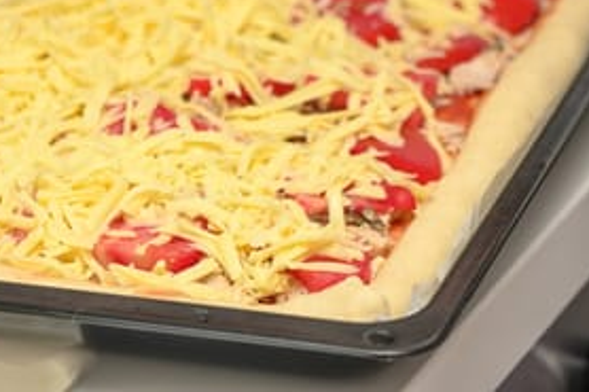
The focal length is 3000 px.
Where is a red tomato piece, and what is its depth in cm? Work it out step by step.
Pixel: (145, 248)
Opposite edges: (98, 242), (204, 255)
Size in the image = sqrt((204 - 98)^2 + (255 - 242)^2) = 107 px
Real size: about 3.8 cm
Depth = focal length * real size / size in the image = 3000 * 3.8 / 107 = 106.5 cm
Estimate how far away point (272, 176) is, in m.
1.116
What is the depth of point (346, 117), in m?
1.166
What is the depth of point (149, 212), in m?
1.095
